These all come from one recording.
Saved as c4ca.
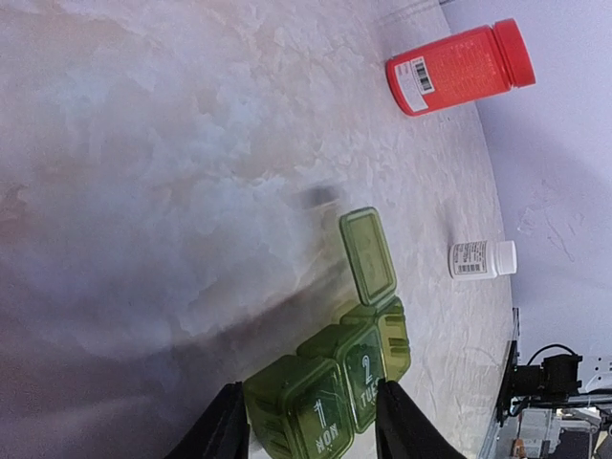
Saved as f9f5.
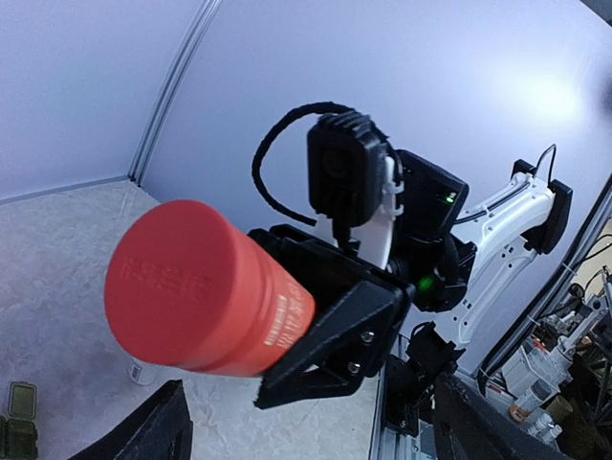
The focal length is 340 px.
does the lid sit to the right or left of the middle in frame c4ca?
Right
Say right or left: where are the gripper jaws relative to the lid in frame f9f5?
Right
